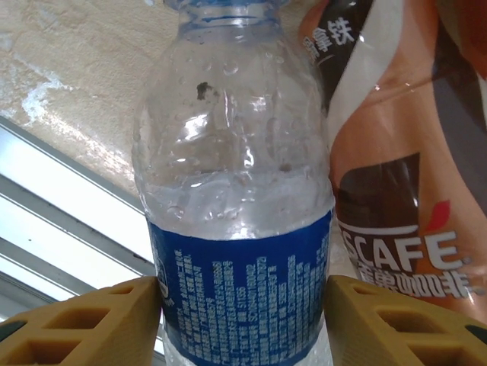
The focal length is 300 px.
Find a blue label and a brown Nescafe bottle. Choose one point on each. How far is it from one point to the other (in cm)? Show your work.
Blue label: at (242, 297), depth ≈ 7.1 cm
Brown Nescafe bottle: at (396, 191), depth ≈ 7.5 cm
Difference across the image ≈ 4.6 cm
Depth difference = 7.5 - 7.1 = 0.4 cm
Straight-line distance = √(difference across the image² + depth difference²) = √(4.6² + 0.4²) = 4.6 cm
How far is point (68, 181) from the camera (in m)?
0.134
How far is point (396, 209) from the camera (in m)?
0.076
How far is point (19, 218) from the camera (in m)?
0.139
